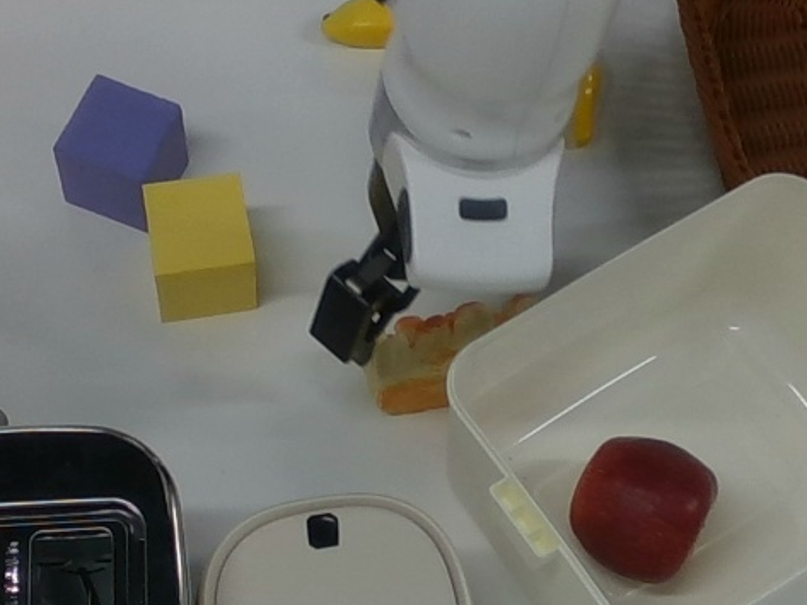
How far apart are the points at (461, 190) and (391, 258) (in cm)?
11.0
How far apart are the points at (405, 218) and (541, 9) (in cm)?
13.6
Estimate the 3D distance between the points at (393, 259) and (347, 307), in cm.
3.4
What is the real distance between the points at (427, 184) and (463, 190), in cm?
1.6
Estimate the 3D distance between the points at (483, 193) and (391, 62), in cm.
7.2
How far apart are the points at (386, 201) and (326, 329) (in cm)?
9.2
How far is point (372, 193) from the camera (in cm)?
75.2
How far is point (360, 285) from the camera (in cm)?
75.9
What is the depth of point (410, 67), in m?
0.640
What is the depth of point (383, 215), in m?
0.748
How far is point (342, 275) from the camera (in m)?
0.760
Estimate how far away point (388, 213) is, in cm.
74.2
